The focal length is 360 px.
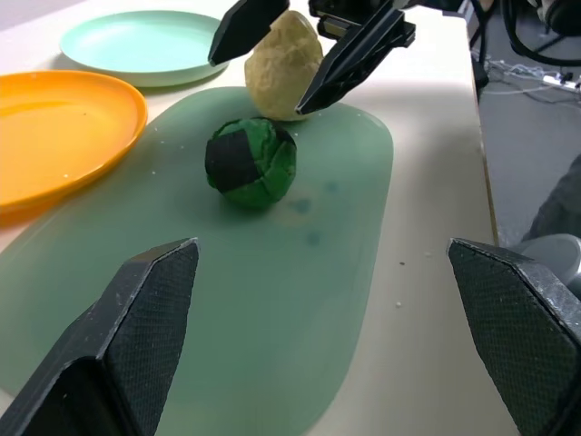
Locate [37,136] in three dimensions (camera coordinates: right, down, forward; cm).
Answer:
(-20.8, -6.8, 29.2)

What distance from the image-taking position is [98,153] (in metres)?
0.28

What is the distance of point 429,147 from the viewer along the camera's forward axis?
31.5 cm

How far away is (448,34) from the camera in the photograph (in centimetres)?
54.1

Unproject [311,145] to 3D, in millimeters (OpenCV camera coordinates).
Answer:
(18, -61, 302)

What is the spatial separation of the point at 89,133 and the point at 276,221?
186mm

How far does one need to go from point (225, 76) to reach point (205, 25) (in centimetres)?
12.4

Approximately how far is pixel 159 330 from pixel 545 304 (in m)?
0.07

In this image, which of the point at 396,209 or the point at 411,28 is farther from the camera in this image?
the point at 396,209

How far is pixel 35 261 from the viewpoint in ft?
0.68

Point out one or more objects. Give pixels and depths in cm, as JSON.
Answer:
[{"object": "pale yellow fruit", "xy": [283, 64], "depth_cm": 27.7}]

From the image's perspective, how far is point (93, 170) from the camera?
0.771 ft

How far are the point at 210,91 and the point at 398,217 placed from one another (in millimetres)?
235

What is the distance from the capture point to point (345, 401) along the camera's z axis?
0.531 ft

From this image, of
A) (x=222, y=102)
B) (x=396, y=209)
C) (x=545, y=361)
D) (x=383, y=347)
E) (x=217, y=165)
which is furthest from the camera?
(x=222, y=102)

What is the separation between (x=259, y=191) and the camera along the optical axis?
0.22 m

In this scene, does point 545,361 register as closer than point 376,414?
Yes

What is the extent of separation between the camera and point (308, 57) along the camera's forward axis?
0.28 metres
